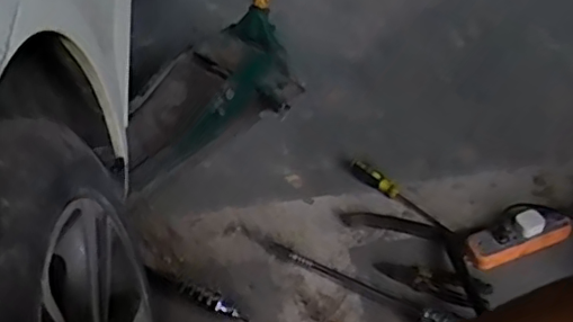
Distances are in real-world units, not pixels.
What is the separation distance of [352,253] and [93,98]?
1.898ft

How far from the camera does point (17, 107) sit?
84.9 centimetres

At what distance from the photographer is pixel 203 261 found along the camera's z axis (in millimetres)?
1264

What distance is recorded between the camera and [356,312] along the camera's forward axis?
1111mm

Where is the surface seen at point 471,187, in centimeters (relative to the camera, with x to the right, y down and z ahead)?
(37.3, 5.3, 130.8)

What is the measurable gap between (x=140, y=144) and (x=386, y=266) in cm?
61.1

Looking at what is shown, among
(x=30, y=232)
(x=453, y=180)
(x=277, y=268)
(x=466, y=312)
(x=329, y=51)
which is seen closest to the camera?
(x=30, y=232)

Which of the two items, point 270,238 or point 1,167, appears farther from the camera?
point 270,238

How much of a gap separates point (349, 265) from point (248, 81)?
0.542 meters

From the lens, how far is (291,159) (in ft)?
5.188

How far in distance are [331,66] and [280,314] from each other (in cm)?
80.9

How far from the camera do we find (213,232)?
1303 millimetres

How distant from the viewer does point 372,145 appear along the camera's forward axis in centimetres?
159.3

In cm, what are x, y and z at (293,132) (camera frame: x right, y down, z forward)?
(1.7, -7.2, 163.2)

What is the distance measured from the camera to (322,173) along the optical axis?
1407mm

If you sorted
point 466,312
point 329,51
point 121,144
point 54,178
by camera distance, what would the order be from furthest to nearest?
point 329,51
point 466,312
point 121,144
point 54,178

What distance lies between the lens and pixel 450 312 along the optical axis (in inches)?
41.27

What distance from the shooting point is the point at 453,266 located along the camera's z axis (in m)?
1.145

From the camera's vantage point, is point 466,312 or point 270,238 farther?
point 270,238

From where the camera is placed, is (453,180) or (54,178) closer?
(54,178)

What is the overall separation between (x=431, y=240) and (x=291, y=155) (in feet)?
1.592

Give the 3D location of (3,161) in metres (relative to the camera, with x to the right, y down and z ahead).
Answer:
(-0.228, 0.001, 0.534)

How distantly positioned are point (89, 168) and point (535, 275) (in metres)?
0.772
